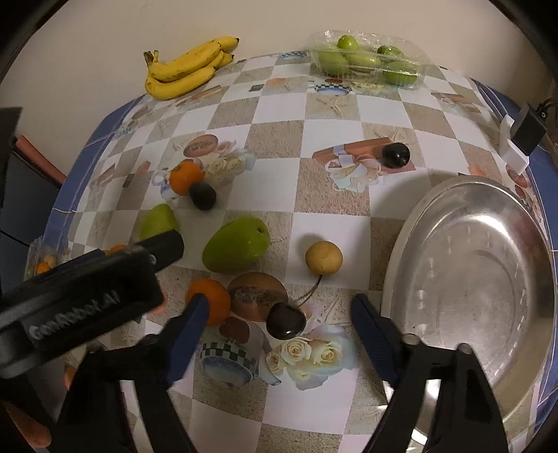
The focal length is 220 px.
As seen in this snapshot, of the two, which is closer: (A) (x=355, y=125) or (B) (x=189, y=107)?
(A) (x=355, y=125)

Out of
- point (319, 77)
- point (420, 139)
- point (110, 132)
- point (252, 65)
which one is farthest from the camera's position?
point (110, 132)

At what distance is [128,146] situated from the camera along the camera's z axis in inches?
12.01

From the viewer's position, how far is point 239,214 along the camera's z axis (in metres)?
0.20

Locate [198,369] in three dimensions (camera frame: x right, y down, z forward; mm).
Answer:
(-69, 113, 152)

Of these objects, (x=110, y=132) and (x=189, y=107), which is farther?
(x=110, y=132)

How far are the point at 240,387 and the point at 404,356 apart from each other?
0.13 metres

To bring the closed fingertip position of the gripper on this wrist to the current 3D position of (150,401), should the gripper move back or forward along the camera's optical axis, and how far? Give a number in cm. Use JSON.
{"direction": "back", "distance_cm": 8.7}

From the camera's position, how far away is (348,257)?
0.16 meters

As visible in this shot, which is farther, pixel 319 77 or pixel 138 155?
pixel 138 155

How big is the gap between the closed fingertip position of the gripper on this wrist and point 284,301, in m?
0.03

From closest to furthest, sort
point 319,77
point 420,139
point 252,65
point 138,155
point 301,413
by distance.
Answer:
point 301,413 < point 420,139 < point 319,77 < point 138,155 < point 252,65

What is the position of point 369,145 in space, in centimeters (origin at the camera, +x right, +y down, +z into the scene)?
(9.6, -9.9, 19.3)

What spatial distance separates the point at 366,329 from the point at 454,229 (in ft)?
0.45

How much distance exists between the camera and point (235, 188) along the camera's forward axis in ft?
0.68

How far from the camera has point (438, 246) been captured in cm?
14.4

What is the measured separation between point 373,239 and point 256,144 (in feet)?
0.53

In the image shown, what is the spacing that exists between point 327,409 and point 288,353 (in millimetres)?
58

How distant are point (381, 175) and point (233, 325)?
0.19m

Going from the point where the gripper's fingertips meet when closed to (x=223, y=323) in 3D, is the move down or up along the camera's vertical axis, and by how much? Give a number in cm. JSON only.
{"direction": "down", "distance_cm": 3.3}

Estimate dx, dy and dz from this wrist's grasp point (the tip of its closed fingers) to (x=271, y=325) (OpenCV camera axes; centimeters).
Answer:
(-0.5, 2.3, 1.1)

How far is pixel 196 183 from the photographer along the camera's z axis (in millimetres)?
192

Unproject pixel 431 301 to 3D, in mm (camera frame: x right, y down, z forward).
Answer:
(122, 49, 133)

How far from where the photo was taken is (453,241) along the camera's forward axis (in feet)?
0.47

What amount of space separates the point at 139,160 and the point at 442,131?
1.434 ft

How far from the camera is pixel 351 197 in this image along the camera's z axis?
0.586 ft

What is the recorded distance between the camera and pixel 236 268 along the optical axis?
16.2 cm
